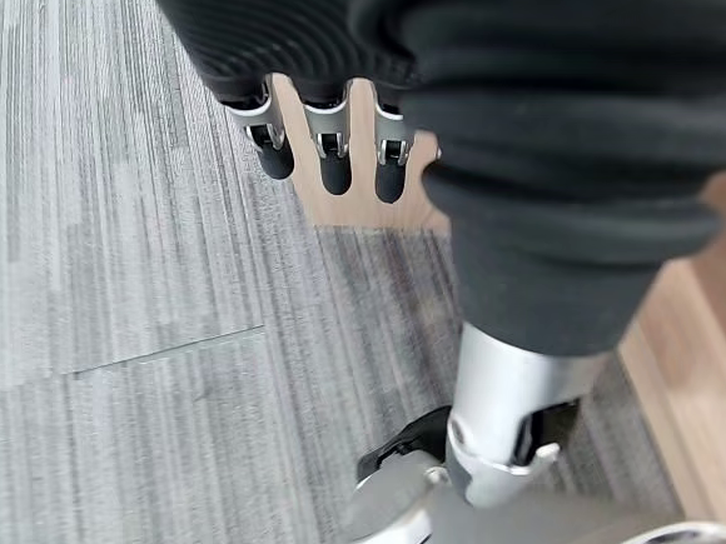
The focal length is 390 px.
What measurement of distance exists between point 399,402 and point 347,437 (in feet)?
0.305

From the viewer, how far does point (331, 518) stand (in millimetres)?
542

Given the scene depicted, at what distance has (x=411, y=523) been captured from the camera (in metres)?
0.234

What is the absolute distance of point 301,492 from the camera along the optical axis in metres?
0.553

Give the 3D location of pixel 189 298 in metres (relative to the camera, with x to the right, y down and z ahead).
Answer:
(-0.284, 0.043, 0.644)

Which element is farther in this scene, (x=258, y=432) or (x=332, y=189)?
(x=258, y=432)

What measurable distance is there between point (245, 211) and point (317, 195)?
211 mm

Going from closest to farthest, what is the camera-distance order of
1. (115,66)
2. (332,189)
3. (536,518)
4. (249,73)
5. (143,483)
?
(249,73) → (536,518) → (332,189) → (143,483) → (115,66)

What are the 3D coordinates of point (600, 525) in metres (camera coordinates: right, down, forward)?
(0.085, 0.091, 0.137)

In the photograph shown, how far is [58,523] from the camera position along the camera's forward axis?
555mm

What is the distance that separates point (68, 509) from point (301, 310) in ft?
1.450

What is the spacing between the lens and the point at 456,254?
0.066m

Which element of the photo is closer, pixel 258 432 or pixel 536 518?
pixel 536 518

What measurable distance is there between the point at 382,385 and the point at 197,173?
0.495 metres

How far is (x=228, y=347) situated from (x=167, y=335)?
0.337 feet

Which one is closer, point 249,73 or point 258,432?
point 249,73

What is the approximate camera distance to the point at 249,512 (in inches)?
21.62

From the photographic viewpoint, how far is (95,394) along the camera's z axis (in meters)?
0.606

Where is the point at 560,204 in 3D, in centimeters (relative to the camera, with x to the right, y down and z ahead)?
(2.5, -0.9, 5.1)

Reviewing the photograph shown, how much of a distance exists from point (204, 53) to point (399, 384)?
555 millimetres

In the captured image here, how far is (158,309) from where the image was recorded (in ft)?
2.104

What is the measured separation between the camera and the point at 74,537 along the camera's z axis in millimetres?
549

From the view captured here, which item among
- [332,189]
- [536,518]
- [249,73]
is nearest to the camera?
[249,73]
